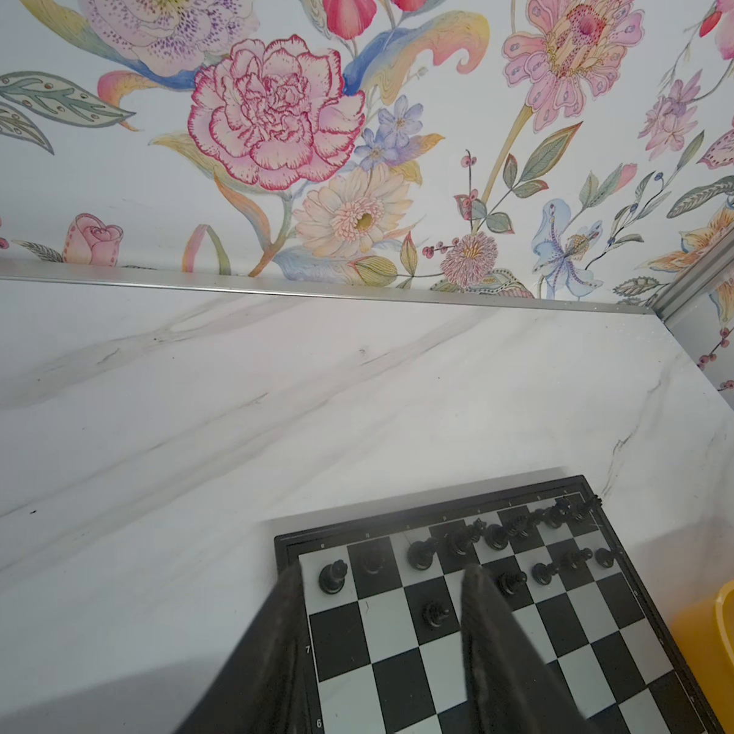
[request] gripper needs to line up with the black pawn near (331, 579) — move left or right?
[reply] left
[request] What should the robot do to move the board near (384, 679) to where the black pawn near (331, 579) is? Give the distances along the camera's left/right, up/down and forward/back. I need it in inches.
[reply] 1.4 inches left / 2.1 inches up / 0.6 inches forward
